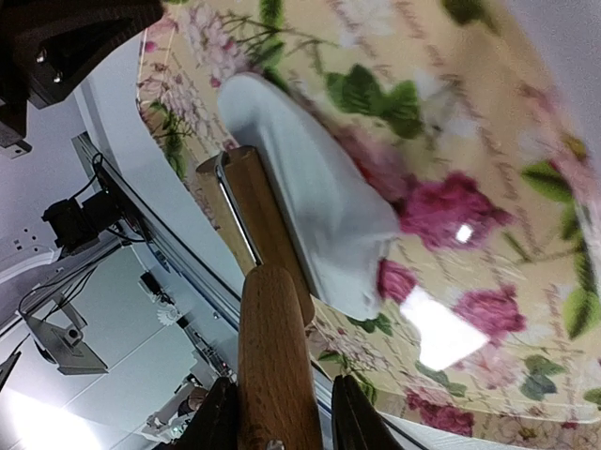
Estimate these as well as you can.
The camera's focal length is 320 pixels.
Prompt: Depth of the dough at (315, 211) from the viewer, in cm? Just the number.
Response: 13.7

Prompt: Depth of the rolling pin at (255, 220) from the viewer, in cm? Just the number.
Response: 14.6

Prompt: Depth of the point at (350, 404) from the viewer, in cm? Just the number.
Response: 7.4

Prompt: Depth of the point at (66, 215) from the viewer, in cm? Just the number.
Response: 43.6

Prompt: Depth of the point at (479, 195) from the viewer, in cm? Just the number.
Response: 8.1

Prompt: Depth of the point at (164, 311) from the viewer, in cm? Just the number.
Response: 82.9

